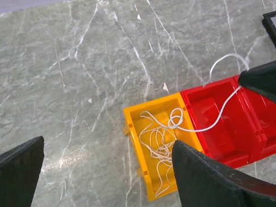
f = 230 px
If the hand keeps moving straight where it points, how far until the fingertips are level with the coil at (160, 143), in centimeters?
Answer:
18.6 cm more.
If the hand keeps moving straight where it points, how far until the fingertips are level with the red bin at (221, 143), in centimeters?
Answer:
19.4 cm more.
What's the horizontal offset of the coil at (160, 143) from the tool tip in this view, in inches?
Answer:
I'd say 3.9 in right.
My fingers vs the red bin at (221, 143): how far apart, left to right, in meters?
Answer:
Probably 0.239 m right.
